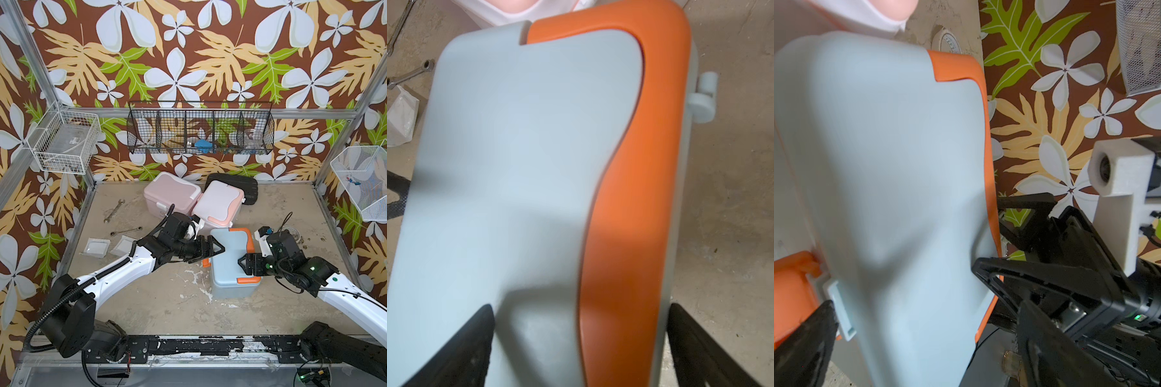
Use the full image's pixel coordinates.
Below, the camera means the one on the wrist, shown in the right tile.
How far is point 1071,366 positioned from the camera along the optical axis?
6.9 centimetres

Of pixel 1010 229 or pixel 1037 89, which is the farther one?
pixel 1037 89

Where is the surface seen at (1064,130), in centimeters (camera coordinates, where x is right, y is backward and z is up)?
(23.4, -59.6, 14.8)

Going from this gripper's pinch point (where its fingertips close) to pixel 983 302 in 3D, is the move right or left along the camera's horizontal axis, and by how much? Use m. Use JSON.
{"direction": "right", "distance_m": 0.029}

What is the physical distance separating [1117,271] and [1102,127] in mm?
473

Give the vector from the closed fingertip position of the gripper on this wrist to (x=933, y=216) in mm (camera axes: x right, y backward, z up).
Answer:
(-1, -23, 38)

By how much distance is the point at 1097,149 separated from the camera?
18.0 centimetres

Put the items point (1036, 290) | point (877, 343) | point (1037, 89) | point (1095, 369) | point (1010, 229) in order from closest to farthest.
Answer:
point (1095, 369)
point (877, 343)
point (1036, 290)
point (1010, 229)
point (1037, 89)

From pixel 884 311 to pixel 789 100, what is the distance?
0.09 meters

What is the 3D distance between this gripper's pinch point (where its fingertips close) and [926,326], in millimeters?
30

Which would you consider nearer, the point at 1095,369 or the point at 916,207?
the point at 1095,369

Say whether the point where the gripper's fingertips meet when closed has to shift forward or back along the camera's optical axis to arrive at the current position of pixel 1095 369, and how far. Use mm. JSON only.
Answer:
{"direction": "back", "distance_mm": 25}

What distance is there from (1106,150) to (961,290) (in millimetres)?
136

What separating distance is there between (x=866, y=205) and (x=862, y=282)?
0.03 m

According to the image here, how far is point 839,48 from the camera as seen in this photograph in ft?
0.23

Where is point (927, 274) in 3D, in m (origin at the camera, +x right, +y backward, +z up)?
(-0.022, -0.116, -0.041)

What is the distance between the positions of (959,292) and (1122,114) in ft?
1.84

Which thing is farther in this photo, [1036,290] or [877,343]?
[1036,290]

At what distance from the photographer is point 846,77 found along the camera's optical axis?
72 mm

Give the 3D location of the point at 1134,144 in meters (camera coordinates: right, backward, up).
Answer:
(0.109, -0.169, 0.031)

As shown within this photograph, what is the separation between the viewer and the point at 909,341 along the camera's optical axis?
0.348ft

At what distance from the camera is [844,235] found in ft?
0.27

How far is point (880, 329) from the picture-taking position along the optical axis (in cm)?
9.5

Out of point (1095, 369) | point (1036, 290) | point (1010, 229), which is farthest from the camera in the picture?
point (1010, 229)

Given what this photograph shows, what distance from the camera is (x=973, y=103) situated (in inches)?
6.01

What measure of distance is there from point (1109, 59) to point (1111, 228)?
0.48m

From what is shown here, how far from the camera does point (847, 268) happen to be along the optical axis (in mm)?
86
